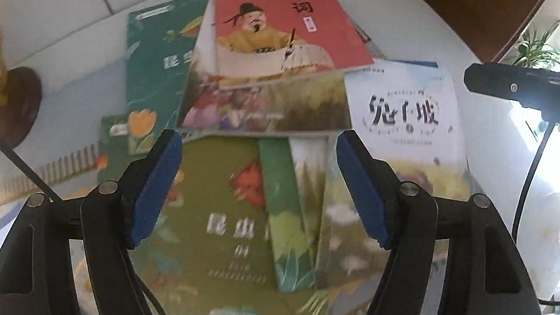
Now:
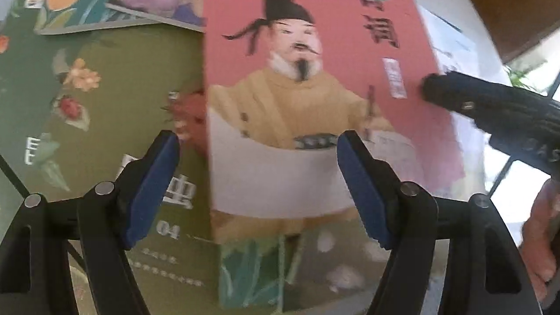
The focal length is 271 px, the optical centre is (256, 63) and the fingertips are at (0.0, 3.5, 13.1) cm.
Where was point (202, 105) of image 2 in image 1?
[252, 177]
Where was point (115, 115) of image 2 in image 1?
[200, 194]
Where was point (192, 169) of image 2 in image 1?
[251, 213]
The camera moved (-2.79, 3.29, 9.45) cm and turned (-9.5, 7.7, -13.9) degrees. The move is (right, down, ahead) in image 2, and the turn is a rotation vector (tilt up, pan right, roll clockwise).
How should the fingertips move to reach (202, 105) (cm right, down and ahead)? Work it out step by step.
Same point in image 1: (252, 177)
Lens distortion: too large to triangulate
Depth by eye ≈ 13.8 cm
Right of the camera = (x - centre x) × depth / focal length = (202 - 256) × 13.8 / 271 = -2.7 cm
Down from the camera = (y - centre y) × depth / focal length = (105 - 63) × 13.8 / 271 = 2.1 cm
Offset = (right, down, depth) - fingertips = (-2.7, 2.1, 13.8) - (0.0, 3.5, 13.1) = (-2.7, -1.4, 0.7) cm
Would the fingertips close on that exact spot? maybe
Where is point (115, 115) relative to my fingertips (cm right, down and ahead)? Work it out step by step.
Same point in image 1: (200, 194)
Lens distortion: too large to triangulate
Depth by eye ≈ 12.4 cm
Right of the camera ≈ -7.3 cm
Down from the camera ≈ 2.7 cm
Offset = (right, down, depth) - fingertips = (-7.3, 2.7, 12.4) - (0.0, 3.5, 13.1) = (-7.3, -0.8, -0.7) cm
Would the fingertips close on that exact spot? no
